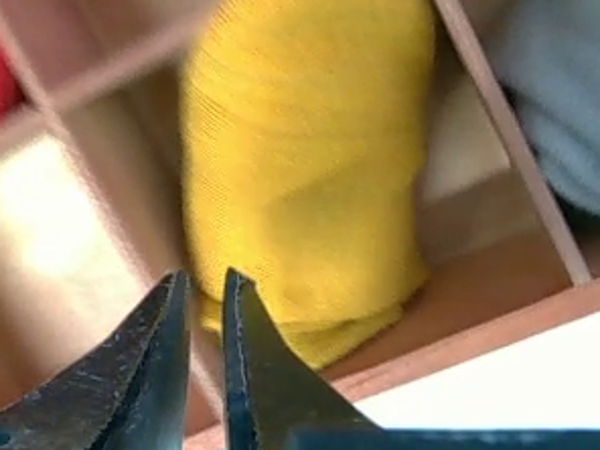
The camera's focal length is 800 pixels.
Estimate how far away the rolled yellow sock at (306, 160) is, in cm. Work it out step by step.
Actual span ≈ 5.4 cm
Edges: (183, 158), (426, 163)
Span in pixels = √((426 − 183)² + (163 − 158)²) = 243 px
Depth = focal length × actual span / span in pixels = 800 × 5.4 / 243 = 17.8 cm
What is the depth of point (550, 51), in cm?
16.0
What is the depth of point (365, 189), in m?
0.17
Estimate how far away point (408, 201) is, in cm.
17.8
